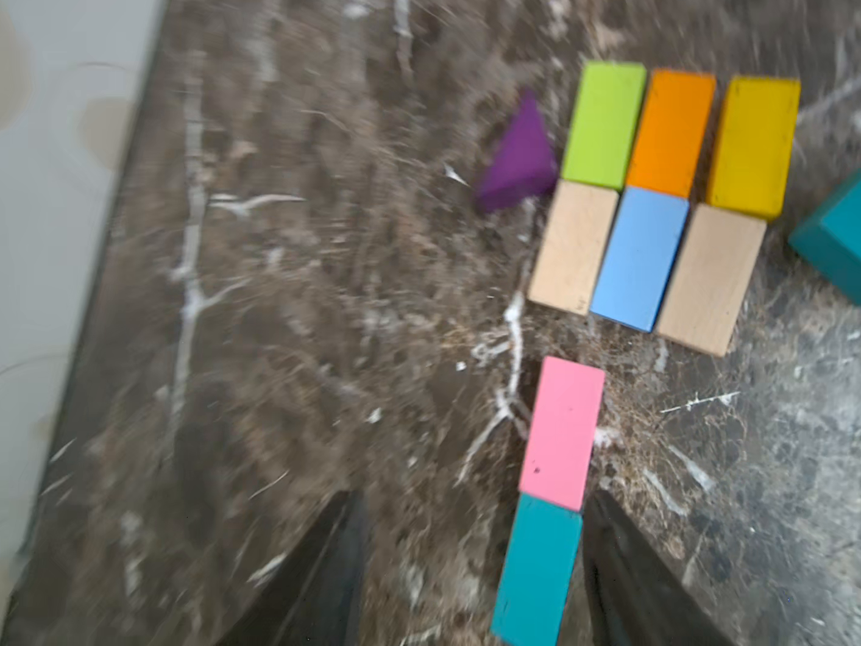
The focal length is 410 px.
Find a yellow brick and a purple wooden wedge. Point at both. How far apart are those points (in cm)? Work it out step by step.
Yellow brick: at (754, 146), depth ≈ 18.8 cm
Purple wooden wedge: at (515, 158), depth ≈ 20.1 cm
Difference across the image ≈ 10.9 cm
Depth difference = 20.1 − 18.8 = 1.3 cm
Total distance = √(difference across the image² + depth difference²) = √(10.9² + 1.3²) = 11.0 cm
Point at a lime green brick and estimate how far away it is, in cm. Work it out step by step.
Pixel: (604, 124)
Edge pixels: (591, 184), (616, 62)
Size in the image = √((616 − 591)² + (184 − 62)²) = 125 px
Actual size ≈ 6.2 cm
Distance from the camera = focal length × actual size / size in the image = 410 × 6.2 / 125 = 20.3 cm
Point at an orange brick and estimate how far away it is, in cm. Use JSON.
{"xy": [671, 133], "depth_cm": 19.8}
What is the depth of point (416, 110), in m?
0.253
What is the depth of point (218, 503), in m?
0.248
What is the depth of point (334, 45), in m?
0.277
